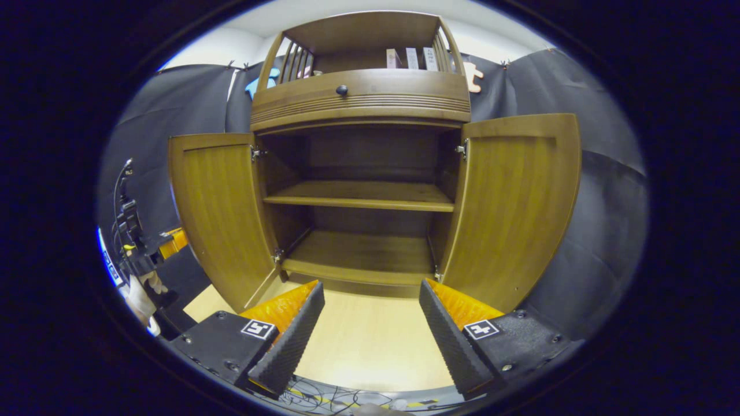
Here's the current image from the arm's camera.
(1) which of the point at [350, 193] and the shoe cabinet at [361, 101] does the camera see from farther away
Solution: The point at [350, 193]
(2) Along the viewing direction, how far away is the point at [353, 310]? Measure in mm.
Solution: Approximately 528 millimeters
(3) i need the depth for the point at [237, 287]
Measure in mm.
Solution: Approximately 368 millimeters
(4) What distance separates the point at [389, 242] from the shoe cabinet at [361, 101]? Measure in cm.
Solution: Approximately 61.2 centimeters
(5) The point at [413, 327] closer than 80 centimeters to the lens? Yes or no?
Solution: Yes
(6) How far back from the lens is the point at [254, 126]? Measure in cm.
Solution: Approximately 38.7 centimeters
